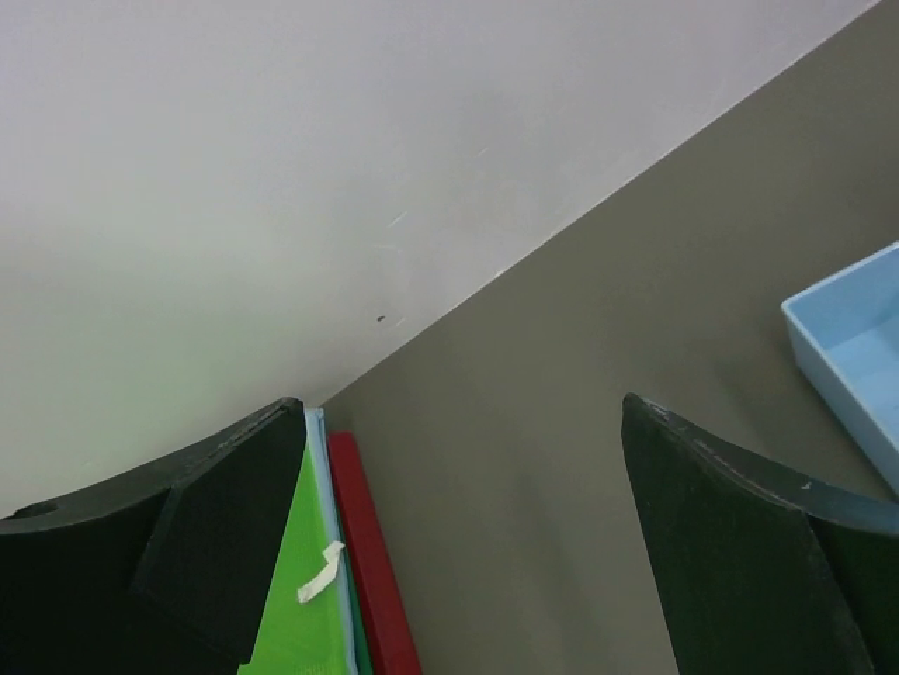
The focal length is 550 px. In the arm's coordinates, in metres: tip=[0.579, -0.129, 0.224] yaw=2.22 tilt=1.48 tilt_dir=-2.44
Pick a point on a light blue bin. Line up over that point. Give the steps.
Light blue bin: pixel (840, 319)
Going straight down, the gripper lands at: (646, 553)
Gap right in the image ≈ 0.119 m
Gap up in the image ≈ 0.089 m
Image right, in the arm's axes = (cos(yaw), sin(yaw)) = (cos(2.22), sin(2.22)) = (-0.605, 0.797)
Image up, in the arm's axes = (-sin(yaw), cos(yaw)) = (-0.797, -0.605)
Move = gap right × image right + gap up × image up = 0.119 × (-0.605, 0.797) + 0.089 × (-0.797, -0.605) = (-0.143, 0.041) m
Target = tip + move = (0.579, -0.129) + (-0.143, 0.041) = (0.436, -0.088) m
Length of the move = √((-0.143)² + 0.041²) = 0.149 m
Lined up to begin with (within 0.02 m)? 0.149 ≥ 0.02, so no
